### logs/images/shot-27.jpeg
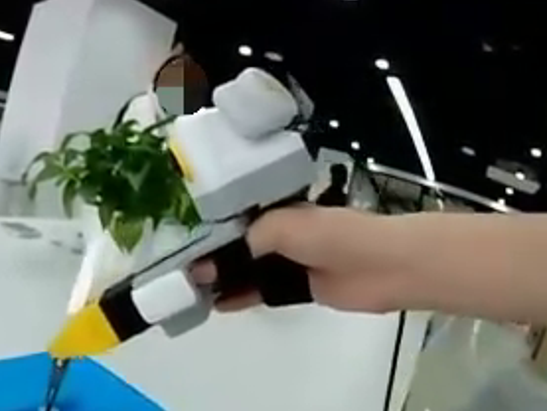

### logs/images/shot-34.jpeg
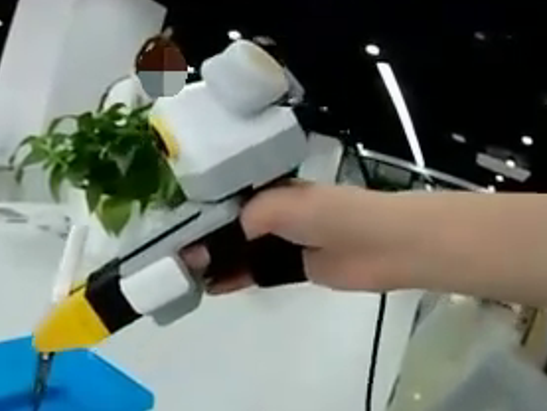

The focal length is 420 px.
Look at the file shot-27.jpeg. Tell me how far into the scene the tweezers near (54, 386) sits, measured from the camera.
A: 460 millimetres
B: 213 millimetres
B
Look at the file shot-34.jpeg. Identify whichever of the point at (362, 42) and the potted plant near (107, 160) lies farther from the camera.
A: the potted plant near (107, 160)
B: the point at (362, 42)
B
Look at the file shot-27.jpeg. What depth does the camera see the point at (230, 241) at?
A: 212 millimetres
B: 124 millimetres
A
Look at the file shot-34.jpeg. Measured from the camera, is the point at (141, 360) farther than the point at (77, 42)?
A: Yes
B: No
B
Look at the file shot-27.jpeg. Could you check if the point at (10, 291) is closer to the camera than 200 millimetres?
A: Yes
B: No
B
